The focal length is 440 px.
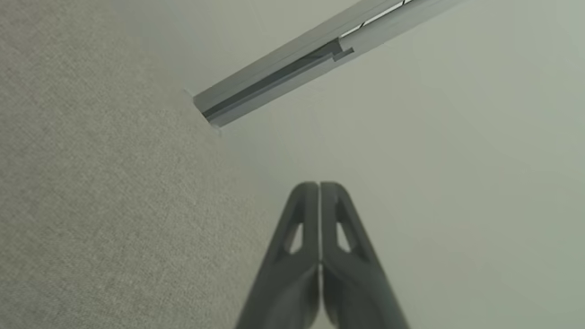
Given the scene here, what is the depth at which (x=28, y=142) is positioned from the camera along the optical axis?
0.22 metres

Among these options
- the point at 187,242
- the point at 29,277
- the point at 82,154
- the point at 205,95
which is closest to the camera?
the point at 29,277

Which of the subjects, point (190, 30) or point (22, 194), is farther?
point (190, 30)

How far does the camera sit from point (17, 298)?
180 millimetres

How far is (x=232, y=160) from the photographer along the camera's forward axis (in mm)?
444

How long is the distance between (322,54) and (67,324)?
1.885 ft

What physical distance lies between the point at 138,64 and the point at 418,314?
2.779ft

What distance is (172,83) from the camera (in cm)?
40.7

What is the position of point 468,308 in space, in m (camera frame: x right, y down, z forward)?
(0.397, 0.324, 0.964)

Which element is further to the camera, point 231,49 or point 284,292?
point 231,49

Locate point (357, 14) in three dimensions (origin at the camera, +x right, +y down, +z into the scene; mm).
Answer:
(98, -225, 650)

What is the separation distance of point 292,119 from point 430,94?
0.768 feet

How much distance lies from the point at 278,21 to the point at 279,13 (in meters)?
0.01

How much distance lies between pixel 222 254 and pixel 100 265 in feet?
0.37

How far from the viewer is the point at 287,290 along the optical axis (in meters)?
0.08

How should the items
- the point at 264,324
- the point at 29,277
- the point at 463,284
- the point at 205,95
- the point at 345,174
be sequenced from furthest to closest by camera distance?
the point at 463,284 > the point at 345,174 > the point at 205,95 > the point at 29,277 > the point at 264,324

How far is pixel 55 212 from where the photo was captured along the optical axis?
213mm

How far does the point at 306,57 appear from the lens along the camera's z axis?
0.70 metres

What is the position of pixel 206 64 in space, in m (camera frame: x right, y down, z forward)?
(-0.131, -0.158, 0.696)

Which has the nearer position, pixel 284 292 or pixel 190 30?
pixel 284 292

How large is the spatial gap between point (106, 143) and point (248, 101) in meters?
0.48

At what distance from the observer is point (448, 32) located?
26.02 inches

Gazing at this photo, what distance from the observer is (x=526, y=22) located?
0.65 meters
